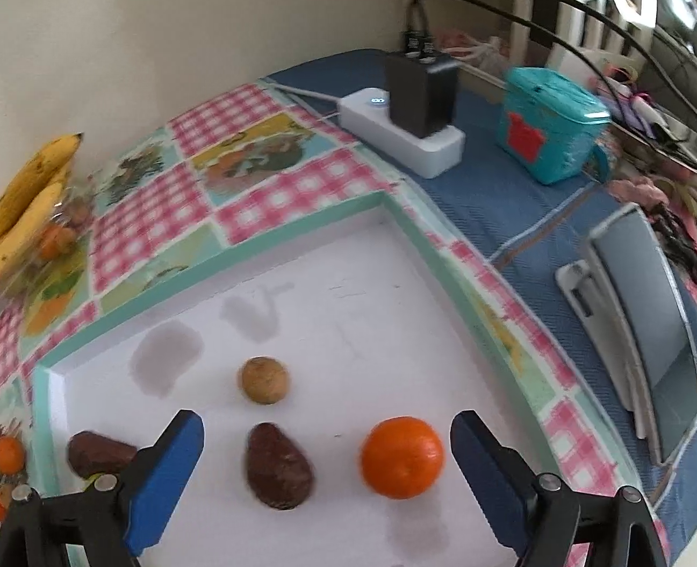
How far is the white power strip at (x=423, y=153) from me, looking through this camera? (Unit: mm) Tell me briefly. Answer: Close to 235 mm.
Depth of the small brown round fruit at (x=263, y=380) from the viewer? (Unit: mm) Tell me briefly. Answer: Approximately 152 mm.
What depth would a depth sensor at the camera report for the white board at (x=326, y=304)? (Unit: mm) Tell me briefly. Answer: 195 mm or so.
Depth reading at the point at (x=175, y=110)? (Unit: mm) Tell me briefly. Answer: 353 mm, roughly.
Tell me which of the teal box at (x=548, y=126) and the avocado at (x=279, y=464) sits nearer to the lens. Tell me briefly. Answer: The avocado is closer to the camera.
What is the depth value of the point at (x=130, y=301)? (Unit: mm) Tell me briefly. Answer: It's roughly 177 mm from the lens.
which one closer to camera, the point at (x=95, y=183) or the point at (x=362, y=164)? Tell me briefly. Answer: The point at (x=362, y=164) is nearer.
